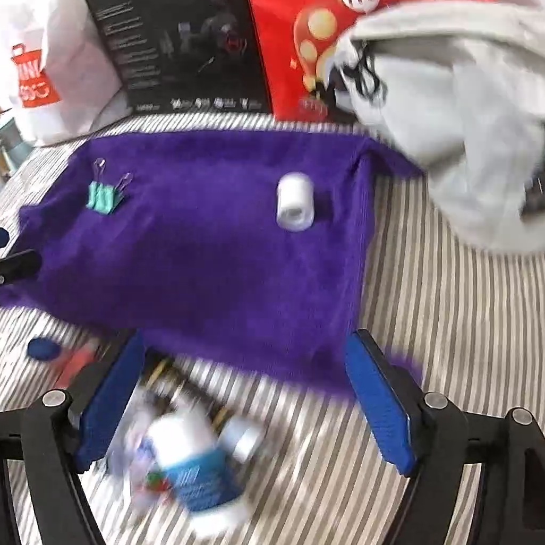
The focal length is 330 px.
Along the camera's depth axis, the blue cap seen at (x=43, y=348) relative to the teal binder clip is closer.
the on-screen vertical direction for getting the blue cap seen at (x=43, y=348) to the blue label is down
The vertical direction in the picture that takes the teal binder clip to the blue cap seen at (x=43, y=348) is down.
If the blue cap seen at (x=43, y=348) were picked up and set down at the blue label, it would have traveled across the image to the right.
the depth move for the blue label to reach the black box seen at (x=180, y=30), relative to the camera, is farther
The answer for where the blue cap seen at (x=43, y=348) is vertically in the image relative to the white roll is down.
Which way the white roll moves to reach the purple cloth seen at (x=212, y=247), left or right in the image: left.
